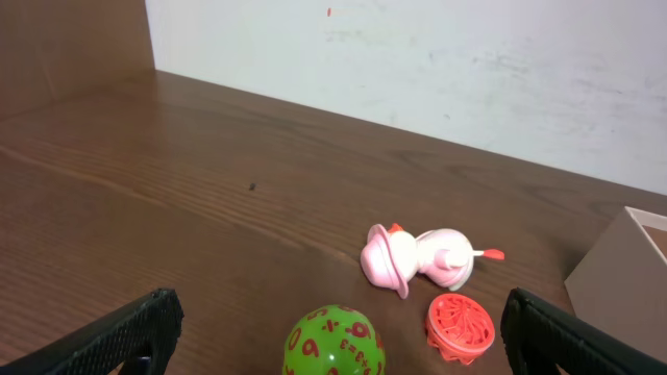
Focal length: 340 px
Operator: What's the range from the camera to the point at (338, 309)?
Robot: 8.4 inches
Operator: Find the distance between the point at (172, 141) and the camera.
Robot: 18.6 inches
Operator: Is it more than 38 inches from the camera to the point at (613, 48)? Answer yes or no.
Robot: no
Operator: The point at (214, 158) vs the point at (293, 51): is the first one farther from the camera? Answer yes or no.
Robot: no
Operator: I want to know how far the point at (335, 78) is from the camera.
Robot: 23.5 inches
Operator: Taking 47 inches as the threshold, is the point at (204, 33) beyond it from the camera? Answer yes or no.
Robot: no
